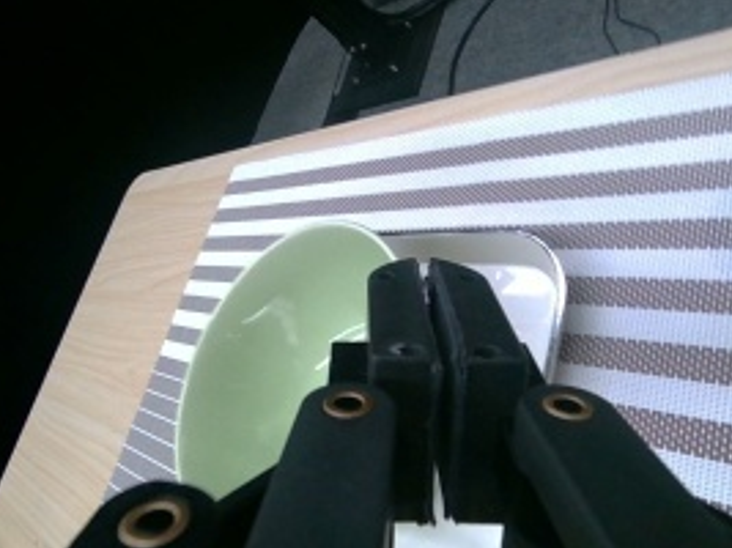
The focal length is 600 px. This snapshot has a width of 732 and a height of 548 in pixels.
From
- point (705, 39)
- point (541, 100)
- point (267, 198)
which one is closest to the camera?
point (705, 39)

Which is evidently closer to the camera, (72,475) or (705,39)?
(705,39)

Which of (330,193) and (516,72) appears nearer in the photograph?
(330,193)

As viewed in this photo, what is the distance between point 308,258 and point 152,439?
206 millimetres

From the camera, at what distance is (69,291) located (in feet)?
3.693

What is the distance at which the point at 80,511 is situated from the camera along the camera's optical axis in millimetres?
405

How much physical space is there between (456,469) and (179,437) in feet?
0.601

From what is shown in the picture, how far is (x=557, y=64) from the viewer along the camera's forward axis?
1.190m

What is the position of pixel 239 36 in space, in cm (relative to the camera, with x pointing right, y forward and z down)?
(-30.4, 142.1, -57.2)

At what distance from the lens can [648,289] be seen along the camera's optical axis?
0.679 ft

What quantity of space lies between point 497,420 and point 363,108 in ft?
5.065

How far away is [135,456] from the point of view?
38.4 centimetres

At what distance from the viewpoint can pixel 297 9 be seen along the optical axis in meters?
1.555

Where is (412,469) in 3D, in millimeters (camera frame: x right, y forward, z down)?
(6, 81, 26)

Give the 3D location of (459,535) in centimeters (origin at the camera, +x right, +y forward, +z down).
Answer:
(3.3, 21.4, 9.3)

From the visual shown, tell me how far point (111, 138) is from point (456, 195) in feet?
3.551

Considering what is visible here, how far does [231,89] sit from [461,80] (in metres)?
0.542

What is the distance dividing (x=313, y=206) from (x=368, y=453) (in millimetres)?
304

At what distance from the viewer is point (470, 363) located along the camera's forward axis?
0.249 ft

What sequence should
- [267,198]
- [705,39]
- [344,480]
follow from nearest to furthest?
[344,480], [705,39], [267,198]

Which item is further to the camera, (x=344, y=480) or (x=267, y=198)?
(x=267, y=198)

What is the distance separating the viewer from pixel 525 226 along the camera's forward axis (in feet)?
0.827

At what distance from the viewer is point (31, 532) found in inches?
17.32
